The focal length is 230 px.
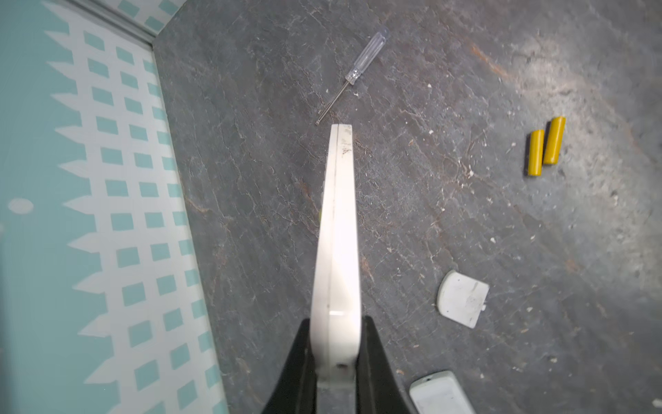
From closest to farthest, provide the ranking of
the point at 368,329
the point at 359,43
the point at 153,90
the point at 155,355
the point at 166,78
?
the point at 368,329
the point at 359,43
the point at 155,355
the point at 166,78
the point at 153,90

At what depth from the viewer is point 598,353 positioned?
216mm

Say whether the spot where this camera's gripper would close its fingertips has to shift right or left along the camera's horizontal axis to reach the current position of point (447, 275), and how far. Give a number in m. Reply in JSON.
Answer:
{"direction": "right", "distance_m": 0.129}

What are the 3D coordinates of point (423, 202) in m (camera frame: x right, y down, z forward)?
(0.107, 0.003, 0.282)

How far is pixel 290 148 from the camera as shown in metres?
0.37

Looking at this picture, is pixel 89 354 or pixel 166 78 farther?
pixel 166 78

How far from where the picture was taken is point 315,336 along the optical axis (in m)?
0.07

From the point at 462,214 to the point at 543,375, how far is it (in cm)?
16.6

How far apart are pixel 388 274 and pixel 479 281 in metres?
0.10

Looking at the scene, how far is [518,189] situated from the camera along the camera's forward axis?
243 millimetres

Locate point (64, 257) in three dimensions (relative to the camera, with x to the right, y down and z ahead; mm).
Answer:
(-395, 79, 338)

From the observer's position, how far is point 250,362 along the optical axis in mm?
392

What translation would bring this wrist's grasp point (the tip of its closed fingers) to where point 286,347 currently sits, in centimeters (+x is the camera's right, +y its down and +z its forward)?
(-7.6, 16.4, 26.8)

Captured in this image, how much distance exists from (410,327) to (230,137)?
0.41 m

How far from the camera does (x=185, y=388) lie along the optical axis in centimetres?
40.4

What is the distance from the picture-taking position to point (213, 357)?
459mm

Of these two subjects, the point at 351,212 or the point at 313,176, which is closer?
the point at 351,212

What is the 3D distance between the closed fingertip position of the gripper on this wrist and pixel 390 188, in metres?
0.23

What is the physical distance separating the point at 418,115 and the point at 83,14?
682mm

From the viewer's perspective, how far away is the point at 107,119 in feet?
1.45

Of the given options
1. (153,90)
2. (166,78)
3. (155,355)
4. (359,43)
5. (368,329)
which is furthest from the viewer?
(153,90)

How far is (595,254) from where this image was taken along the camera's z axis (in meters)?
0.22

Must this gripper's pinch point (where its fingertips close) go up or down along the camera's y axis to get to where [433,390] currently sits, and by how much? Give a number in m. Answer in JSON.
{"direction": "down", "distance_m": 0.150}

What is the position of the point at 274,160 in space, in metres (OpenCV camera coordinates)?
(-0.098, -0.061, 0.379)

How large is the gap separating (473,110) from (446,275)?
0.18 m

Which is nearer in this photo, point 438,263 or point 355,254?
point 355,254

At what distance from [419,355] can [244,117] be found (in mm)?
428
